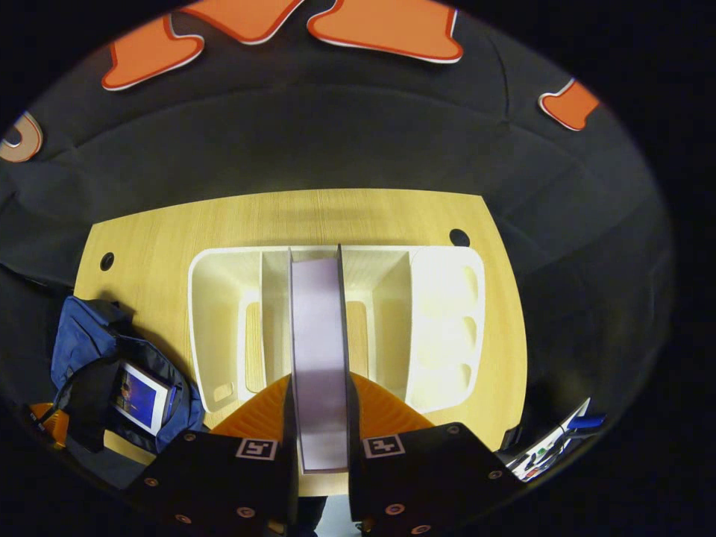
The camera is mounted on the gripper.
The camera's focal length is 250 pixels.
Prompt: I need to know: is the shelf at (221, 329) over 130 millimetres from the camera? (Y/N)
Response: Y

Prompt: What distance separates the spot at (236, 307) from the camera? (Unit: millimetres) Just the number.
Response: 351

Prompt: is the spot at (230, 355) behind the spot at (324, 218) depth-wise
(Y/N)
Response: N

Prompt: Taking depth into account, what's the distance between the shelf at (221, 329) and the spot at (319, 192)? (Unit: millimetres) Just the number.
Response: 359

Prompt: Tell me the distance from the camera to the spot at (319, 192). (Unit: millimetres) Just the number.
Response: 479

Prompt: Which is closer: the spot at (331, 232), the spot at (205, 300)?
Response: spot at (205, 300)

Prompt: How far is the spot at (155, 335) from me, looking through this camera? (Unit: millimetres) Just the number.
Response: 322

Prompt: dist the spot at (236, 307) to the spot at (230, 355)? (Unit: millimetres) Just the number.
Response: 92

